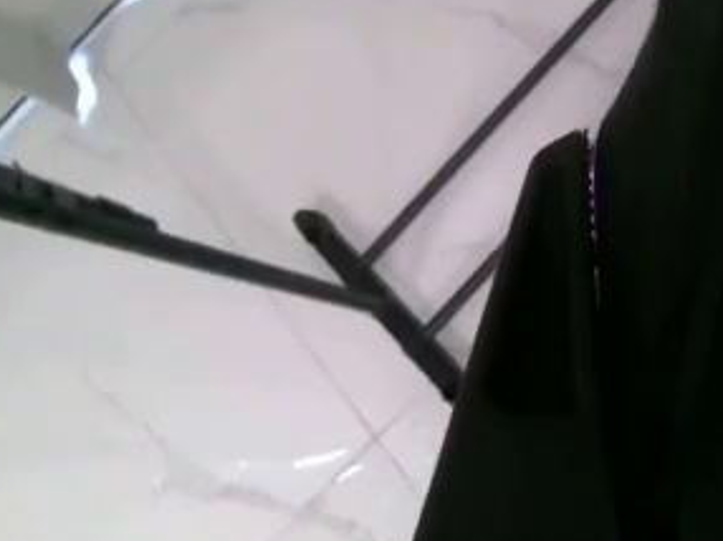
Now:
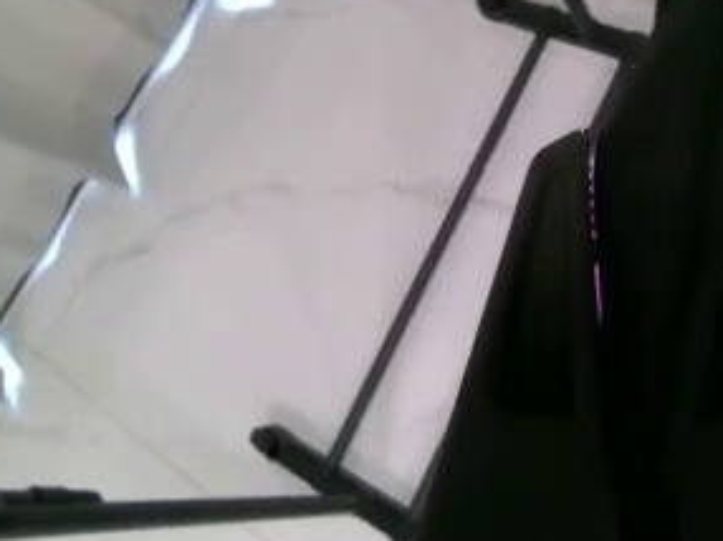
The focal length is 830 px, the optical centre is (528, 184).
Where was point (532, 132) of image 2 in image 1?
[649, 3]
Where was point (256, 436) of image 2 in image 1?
[299, 216]
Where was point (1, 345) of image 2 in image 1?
[81, 60]
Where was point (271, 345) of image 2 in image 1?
[335, 136]
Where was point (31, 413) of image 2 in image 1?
[96, 132]
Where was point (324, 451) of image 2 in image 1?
[360, 250]
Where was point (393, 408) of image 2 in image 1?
[435, 230]
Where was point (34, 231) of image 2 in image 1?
out of view
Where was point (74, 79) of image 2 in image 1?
out of view
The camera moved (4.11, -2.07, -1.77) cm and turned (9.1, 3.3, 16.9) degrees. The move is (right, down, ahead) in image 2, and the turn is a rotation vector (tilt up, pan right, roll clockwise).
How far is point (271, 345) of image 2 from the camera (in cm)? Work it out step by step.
Match in image 1: (335, 136)
Lens distortion: small
With the camera's turn undone = (335, 136) rotated by (-9.1, -3.3, -16.9) degrees = (296, 334)
Shift in x = 296 − 271 = 25 px
Pixels from centre = 296 − 528 = -232 px
Depth = (focal length × move right − pixels from centre × move ahead) / shift = (830 × 4.11 − (-232) × (-1.77)) / 25 = (3411.3 − 410.64) / 25 = 3000.66 / 25 = 120.0 cm
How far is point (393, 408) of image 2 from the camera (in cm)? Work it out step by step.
Match in image 1: (435, 230)
Lens distortion: small
With the camera's turn undone = (435, 230) rotated by (-9.1, -3.3, -16.9) degrees = (422, 397)
Shift in x = 422 − 393 = 29 px
Pixels from centre = 422 − 528 = -106 px
Depth = (focal length × move right − pixels from centre × move ahead) / shift = (830 × 4.11 − (-106) × (-1.77)) / 29 = (3411.3 − 187.62) / 29 = 3223.68 / 29 = 111.2 cm
